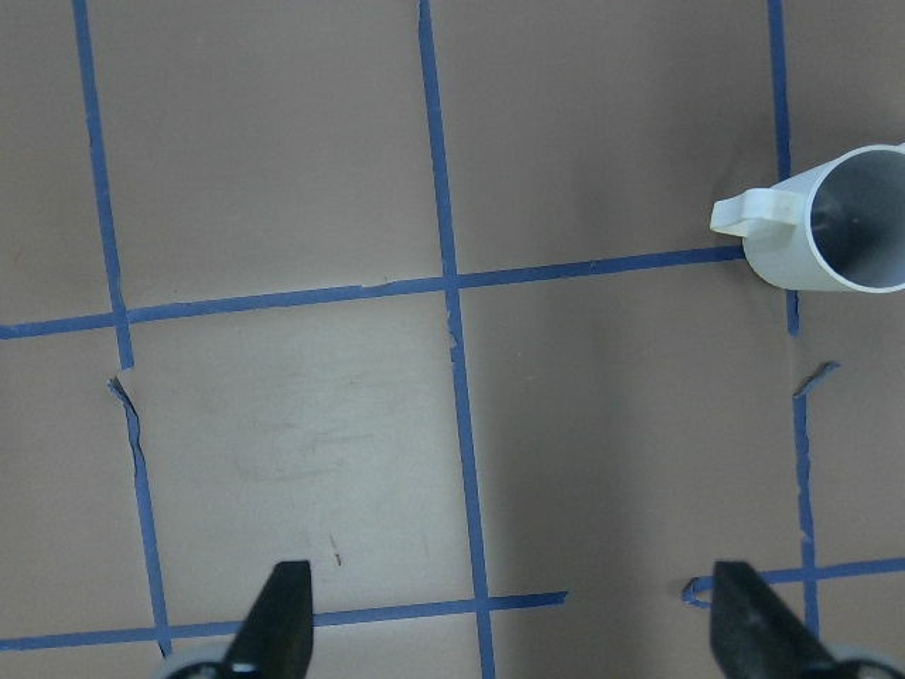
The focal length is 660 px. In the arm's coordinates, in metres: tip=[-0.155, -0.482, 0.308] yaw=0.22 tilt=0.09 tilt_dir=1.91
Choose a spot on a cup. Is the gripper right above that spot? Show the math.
Cup: pixel (825, 229)
Spot straight below the gripper: (481, 410)
Offset right in the picture ≈ 0.242 m
Offset up in the picture ≈ 0.124 m
Picture right, in the arm's axes = (cos(yaw), sin(yaw)) = (cos(0.22), sin(0.22)) = (0.976, 0.218)
Picture up, in the arm's axes = (-sin(yaw), cos(yaw)) = (-0.218, 0.976)
Move = offset right * picture right + offset up * picture up = 0.242 * (0.976, 0.218) + 0.124 * (-0.218, 0.976) = (0.209, 0.174) m
New position = tip + move = (-0.155, -0.482) + (0.209, 0.174) = (0.054, -0.308) m
Distance to move = sqrt(0.209^2 + 0.174^2) = 0.272 m
Lined up (within 0.02 m)? 0.272 >= 0.02, so no
